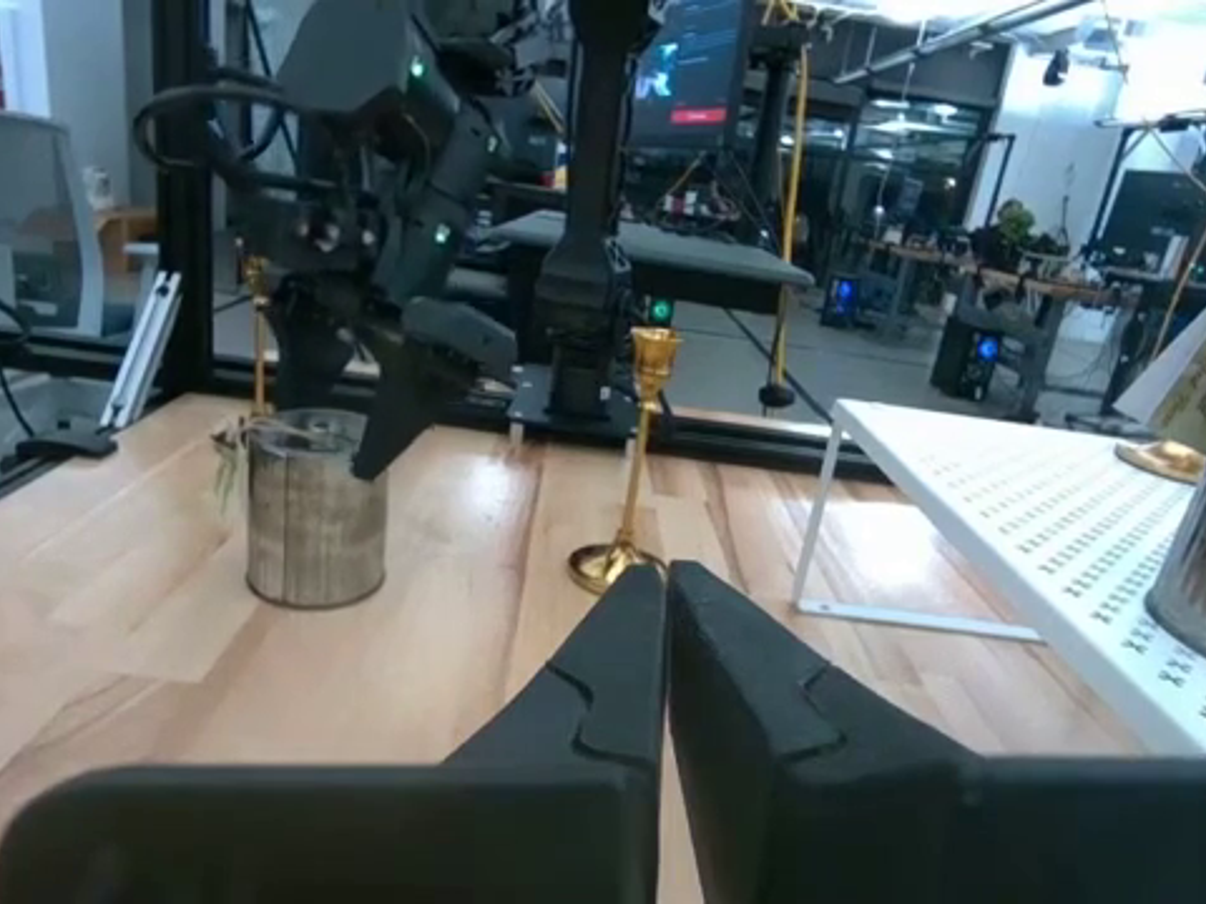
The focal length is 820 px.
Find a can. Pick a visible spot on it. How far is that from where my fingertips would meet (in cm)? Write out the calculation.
Where the fingertips would meet: at (670, 596), depth: about 10.9 cm
Can: at (315, 505), depth: about 42.5 cm
Forward = object depth - fingertip depth = 42.5 - 10.9 = 31.6 cm
Right of the fingertips: about -15.3 cm
Down from the fingertips: about 0.7 cm
Total distance = sqrt(forward^2 + right^2 + down^2) = sqrt(31.6^2 + (-15.3)^2 + 0.7^2) = 35.1 cm
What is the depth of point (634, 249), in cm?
114.9
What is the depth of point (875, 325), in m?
4.807
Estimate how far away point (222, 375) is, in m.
0.766
